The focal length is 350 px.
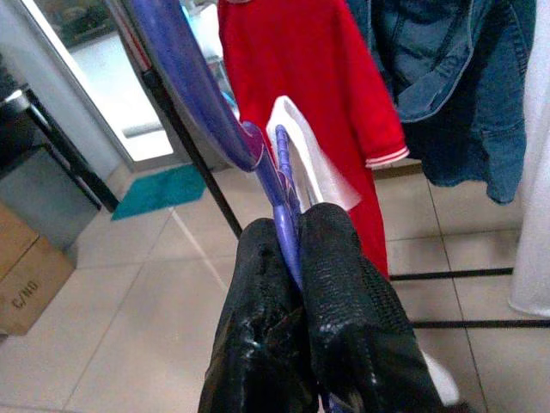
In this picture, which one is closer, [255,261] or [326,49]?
[255,261]

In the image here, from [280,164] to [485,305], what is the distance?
3.128 ft

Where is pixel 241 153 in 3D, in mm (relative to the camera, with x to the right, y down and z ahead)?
(-6, -8, 58)

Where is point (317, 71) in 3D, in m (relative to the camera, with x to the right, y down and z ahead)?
(0.050, -0.160, 0.424)

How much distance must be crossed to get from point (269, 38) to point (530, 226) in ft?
1.768

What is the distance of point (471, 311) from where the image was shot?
2.830 feet

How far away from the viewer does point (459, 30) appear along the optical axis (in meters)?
0.385

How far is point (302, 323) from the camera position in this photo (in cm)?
6.3

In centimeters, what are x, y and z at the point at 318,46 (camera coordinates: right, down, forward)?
(5.0, -18.4, 40.8)

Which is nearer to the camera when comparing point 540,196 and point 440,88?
point 440,88

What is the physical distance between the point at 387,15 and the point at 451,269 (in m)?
0.780

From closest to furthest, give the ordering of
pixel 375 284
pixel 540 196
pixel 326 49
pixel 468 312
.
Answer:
pixel 375 284, pixel 326 49, pixel 540 196, pixel 468 312

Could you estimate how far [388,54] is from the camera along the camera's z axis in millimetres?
440

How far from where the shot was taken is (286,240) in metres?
0.074

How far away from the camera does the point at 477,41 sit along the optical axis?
0.380 m

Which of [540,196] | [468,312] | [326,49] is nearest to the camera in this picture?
[326,49]

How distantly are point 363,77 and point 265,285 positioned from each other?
364 millimetres

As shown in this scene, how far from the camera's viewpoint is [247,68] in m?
0.533

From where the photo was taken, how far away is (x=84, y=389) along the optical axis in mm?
936

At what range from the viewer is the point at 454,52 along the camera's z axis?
0.393 m

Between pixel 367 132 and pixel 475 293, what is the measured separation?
2.331ft

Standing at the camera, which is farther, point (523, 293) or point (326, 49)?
point (523, 293)

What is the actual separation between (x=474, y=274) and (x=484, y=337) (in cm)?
16.8
